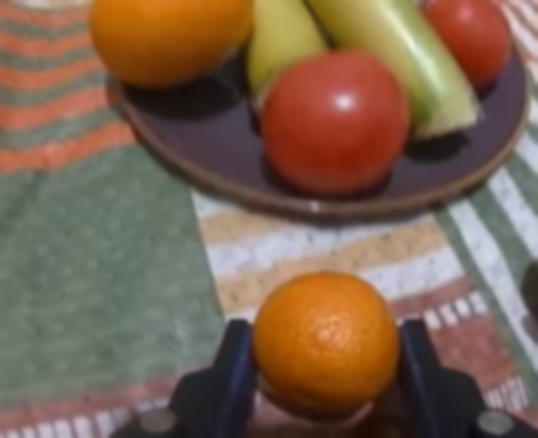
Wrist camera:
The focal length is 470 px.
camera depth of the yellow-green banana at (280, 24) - 18.1 centimetres
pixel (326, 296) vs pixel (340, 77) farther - Pixel (340, 77)
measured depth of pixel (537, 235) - 16.0 centimetres
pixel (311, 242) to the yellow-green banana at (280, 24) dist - 9.1 centimetres
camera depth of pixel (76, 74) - 20.7 centimetres
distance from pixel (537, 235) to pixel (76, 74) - 21.7 centimetres
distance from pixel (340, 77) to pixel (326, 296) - 7.1 centimetres
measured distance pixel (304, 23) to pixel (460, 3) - 6.8 centimetres
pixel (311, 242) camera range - 16.0 centimetres
